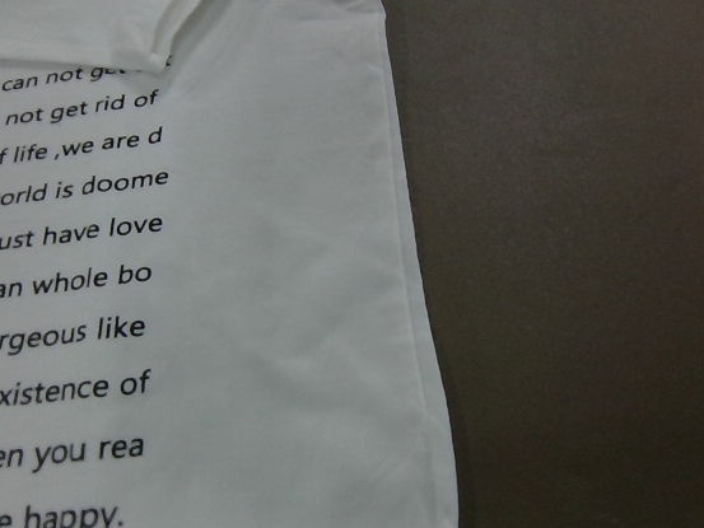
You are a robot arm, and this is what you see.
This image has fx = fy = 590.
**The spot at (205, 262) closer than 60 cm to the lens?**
Yep.

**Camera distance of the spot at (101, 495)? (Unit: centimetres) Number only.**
20.3

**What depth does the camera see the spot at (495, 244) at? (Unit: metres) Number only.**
0.222

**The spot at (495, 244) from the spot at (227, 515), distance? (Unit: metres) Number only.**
0.135

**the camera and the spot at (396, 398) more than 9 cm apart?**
Yep.

